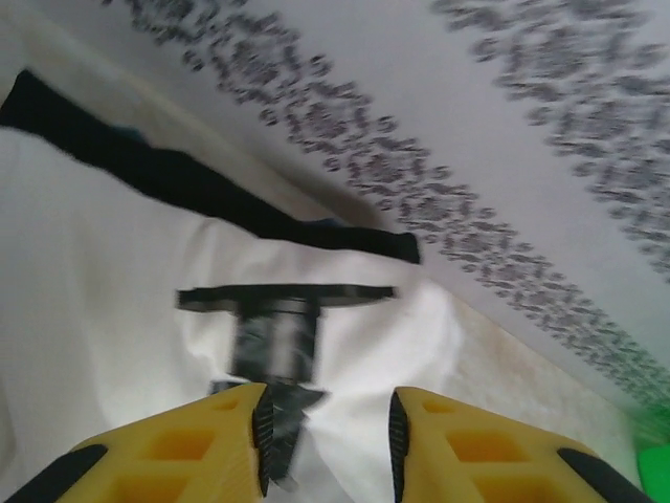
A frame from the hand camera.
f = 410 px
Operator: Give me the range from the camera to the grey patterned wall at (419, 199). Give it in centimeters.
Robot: 33.6 centimeters
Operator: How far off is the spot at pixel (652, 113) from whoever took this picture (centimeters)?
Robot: 24.2 centimeters
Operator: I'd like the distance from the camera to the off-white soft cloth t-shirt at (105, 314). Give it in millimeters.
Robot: 143 millimeters
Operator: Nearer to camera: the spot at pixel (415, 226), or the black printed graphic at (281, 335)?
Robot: The black printed graphic at (281, 335)
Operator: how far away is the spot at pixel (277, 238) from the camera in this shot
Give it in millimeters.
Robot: 202 millimeters
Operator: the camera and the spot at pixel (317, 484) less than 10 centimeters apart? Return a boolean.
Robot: False
